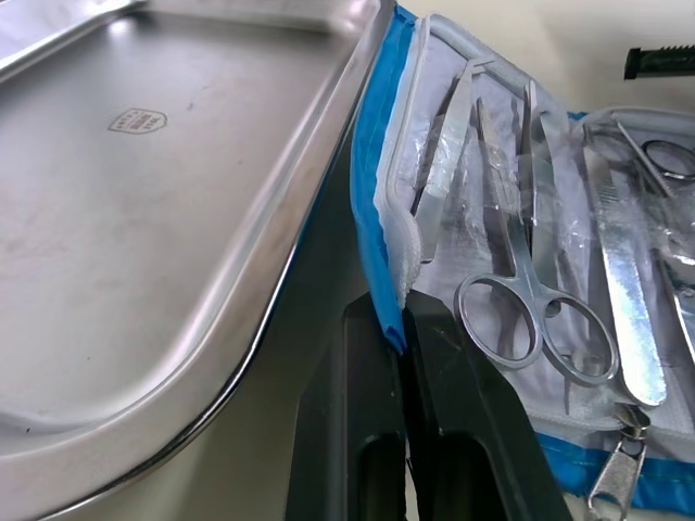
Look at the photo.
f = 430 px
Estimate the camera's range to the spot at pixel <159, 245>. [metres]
Roughly 0.140 m.
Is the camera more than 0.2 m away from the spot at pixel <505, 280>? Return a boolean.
false
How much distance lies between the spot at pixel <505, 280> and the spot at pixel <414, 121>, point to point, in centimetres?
The distance is about 5.8 cm.
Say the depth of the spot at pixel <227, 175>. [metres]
Roughly 0.166 m from the viewpoint.
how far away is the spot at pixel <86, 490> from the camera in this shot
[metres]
That's 0.073 m.
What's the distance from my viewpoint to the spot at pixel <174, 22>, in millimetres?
The camera is 264 mm from the spot at pixel <174, 22>.
